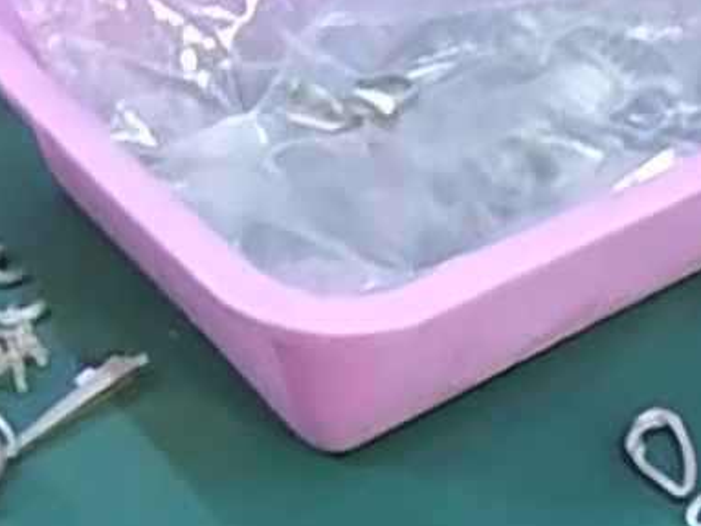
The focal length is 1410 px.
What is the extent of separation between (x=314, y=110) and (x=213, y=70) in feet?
0.124

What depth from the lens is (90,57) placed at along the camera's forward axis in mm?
454

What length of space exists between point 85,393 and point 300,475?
0.218ft

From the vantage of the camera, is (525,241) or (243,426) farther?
(243,426)

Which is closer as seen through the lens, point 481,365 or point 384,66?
point 481,365

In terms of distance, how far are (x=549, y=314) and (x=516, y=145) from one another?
0.062m

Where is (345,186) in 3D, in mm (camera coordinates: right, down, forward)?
(-1, -24, 441)

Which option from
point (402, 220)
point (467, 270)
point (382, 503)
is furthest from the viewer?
point (402, 220)

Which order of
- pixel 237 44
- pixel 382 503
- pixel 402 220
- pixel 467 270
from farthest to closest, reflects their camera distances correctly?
1. pixel 237 44
2. pixel 402 220
3. pixel 382 503
4. pixel 467 270

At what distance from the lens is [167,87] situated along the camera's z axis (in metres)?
0.477

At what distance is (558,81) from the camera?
461 millimetres

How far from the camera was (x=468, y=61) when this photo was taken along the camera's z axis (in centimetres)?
48.7

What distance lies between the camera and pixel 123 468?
0.394 metres

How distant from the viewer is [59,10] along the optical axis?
0.457 metres

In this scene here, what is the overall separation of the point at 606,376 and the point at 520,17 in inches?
5.25

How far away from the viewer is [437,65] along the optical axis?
49.0cm

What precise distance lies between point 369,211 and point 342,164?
0.075 feet

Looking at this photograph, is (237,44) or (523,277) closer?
(523,277)

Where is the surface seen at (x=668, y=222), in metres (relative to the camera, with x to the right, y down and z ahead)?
(0.087, -0.011, 0.382)

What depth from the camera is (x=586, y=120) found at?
45.3cm

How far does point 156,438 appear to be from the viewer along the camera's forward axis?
1.332 ft

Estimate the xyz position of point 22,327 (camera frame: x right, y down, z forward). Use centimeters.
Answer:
(-9.6, 1.9, 42.2)
